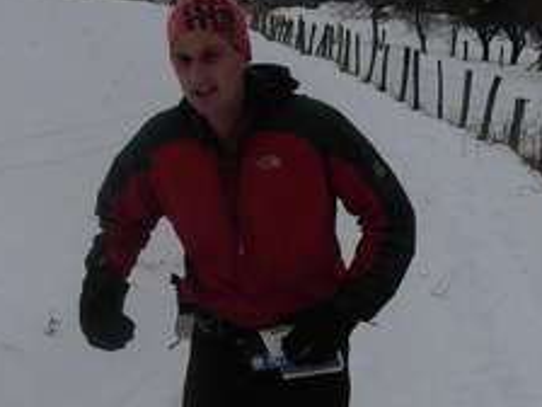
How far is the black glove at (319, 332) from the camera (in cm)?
342.0
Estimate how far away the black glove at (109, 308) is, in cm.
340.0
